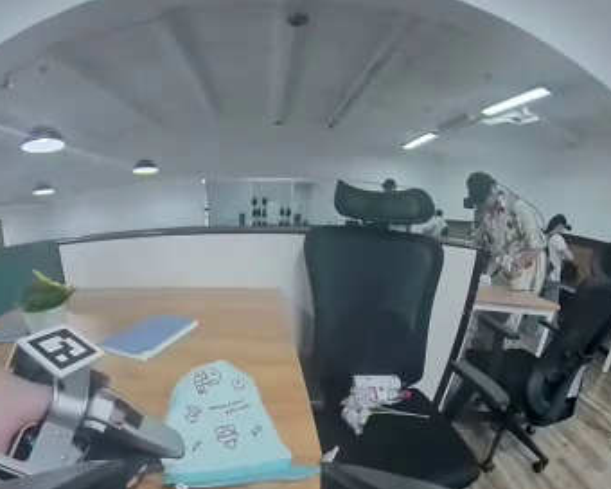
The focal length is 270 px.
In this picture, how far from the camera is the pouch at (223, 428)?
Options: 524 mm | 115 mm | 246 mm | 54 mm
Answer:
246 mm
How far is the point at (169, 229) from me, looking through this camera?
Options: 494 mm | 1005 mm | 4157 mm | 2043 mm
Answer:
1005 mm
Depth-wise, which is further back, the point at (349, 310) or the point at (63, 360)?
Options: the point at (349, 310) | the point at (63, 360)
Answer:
the point at (349, 310)
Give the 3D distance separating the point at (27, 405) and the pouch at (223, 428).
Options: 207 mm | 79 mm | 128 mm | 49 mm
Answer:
207 mm
